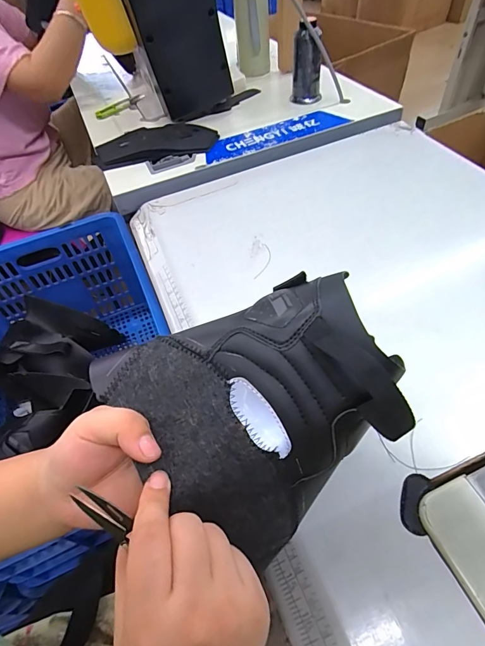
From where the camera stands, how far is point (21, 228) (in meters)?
0.997

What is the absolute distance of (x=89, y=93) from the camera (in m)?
0.862

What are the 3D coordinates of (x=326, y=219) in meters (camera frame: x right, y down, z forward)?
(0.123, -0.152, 0.546)

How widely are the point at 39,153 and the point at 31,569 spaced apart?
897 millimetres

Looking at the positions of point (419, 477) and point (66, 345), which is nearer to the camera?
point (419, 477)

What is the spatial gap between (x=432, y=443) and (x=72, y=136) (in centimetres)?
124.9

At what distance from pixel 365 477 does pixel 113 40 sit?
80.3 centimetres

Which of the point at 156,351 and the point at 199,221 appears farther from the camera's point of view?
the point at 199,221

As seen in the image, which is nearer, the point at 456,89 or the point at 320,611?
the point at 320,611

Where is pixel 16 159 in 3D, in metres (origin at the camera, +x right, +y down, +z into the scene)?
(-0.546, -0.395, 0.899)

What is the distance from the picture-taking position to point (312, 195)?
0.572 m

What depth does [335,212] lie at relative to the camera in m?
0.550

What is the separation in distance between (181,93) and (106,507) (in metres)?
0.699

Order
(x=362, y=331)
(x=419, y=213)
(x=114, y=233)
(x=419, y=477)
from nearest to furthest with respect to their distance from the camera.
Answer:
(x=362, y=331) → (x=419, y=477) → (x=419, y=213) → (x=114, y=233)

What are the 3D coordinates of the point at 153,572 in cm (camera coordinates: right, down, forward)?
(-4.2, 11.7, 17.4)

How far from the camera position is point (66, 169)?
97.7cm

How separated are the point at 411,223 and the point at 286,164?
0.739 feet

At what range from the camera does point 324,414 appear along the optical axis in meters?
0.214

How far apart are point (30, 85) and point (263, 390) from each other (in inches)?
33.98

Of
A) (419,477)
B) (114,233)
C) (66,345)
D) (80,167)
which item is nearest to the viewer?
(419,477)

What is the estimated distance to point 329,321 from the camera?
215mm

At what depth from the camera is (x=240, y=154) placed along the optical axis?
24.81 inches

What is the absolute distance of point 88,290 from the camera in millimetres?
947
